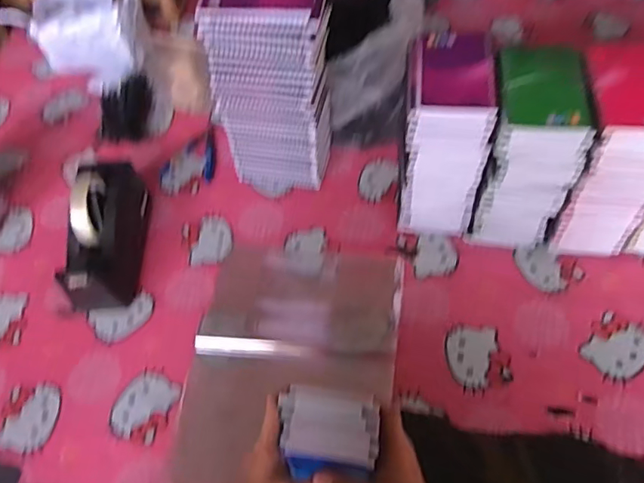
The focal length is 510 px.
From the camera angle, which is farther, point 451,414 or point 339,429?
point 451,414

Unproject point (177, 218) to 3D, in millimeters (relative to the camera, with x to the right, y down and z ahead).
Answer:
(-223, -35, 783)

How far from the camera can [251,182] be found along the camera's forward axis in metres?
0.805

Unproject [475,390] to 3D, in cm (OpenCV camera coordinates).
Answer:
(18.4, 17.9, 61.1)

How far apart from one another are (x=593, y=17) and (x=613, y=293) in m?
0.596

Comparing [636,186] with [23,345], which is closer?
[636,186]

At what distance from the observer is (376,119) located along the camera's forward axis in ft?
2.596

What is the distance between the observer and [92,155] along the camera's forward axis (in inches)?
34.38

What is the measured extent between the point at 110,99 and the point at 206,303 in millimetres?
470

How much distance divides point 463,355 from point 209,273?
36.3 centimetres

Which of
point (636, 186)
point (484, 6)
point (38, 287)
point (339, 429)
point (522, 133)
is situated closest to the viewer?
point (339, 429)

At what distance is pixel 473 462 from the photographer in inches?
22.84

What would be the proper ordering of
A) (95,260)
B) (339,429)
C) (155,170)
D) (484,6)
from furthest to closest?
(484,6), (155,170), (95,260), (339,429)

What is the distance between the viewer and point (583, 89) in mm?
538

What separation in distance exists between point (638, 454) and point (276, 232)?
1.708 ft

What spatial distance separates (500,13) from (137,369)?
921 millimetres

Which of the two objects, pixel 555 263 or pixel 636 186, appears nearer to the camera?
pixel 636 186

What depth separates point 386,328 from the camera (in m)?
0.670

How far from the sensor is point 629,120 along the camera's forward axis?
51.0cm

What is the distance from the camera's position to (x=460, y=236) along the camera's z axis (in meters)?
0.719

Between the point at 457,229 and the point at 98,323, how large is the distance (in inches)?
20.09

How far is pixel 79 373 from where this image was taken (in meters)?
0.660

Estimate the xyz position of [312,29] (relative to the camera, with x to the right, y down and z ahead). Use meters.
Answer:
(-0.010, -0.239, 0.573)
